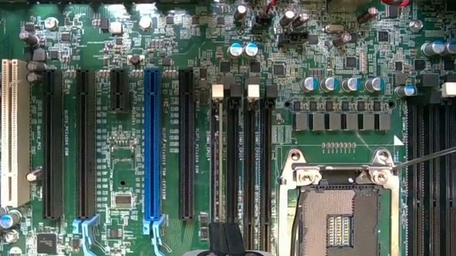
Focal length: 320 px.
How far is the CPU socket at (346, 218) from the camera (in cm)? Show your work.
True size ~ 7.7 cm
Opposite edges: (279, 218), (398, 218)
Size in the image = 398 - 279 = 119 px
Depth = focal length * true size / size in the image = 320 * 7.7 / 119 = 20.7 cm
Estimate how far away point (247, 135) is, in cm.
19.5
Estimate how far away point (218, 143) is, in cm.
19.5
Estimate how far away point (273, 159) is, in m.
0.20
